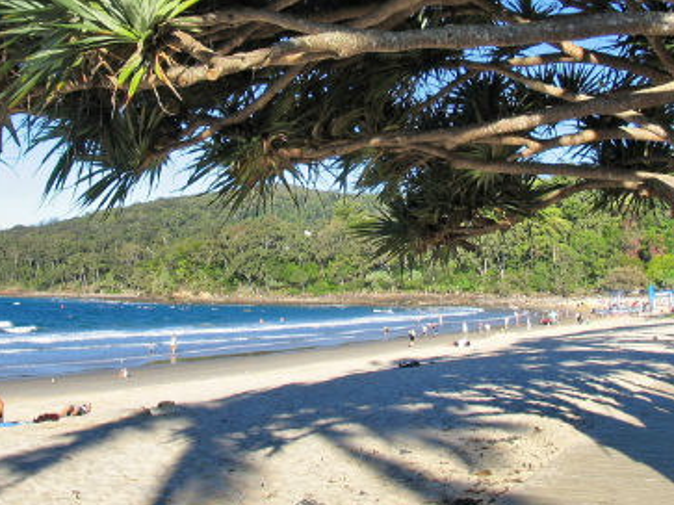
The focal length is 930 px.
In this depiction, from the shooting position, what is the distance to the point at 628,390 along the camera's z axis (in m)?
12.0

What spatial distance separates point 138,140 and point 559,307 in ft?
239

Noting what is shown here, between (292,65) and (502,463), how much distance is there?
16.0ft

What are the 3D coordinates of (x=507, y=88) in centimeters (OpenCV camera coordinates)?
(114, -110, 615)

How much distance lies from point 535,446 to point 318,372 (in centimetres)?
1350

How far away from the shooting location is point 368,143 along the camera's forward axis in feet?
17.4

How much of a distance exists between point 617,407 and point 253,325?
49.1 m

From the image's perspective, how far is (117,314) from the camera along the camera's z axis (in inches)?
3128

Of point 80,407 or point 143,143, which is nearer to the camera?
point 143,143

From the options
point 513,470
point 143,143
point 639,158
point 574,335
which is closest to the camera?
point 143,143

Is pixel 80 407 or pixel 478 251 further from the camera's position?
pixel 80 407

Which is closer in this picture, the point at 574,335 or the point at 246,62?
the point at 246,62

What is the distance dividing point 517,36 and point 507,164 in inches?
64.0

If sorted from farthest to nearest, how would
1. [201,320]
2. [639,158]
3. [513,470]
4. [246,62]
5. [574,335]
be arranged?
[201,320] → [574,335] → [513,470] → [639,158] → [246,62]

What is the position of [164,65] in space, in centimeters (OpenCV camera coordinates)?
(-72, -77, 384)

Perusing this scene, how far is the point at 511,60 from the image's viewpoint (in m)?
5.65

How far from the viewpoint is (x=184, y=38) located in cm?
374

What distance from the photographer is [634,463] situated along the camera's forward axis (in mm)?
7227

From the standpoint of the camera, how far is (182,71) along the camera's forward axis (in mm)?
3883

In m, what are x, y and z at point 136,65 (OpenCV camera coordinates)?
(-0.76, -0.71, 3.51)

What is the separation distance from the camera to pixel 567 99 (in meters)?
5.38

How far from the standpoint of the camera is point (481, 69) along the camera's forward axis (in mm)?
5536

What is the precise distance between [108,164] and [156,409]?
28.9ft
